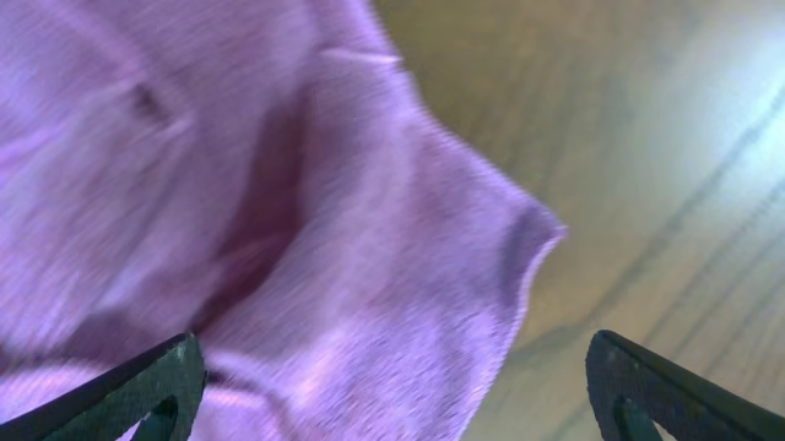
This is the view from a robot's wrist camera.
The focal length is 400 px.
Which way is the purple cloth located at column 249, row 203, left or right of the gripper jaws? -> It's left for the purple cloth located at column 249, row 203.
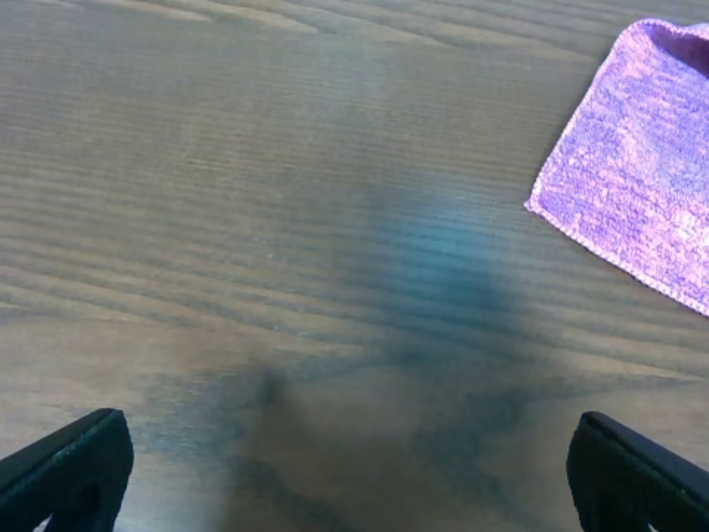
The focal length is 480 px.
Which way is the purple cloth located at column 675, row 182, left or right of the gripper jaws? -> It's right for the purple cloth located at column 675, row 182.
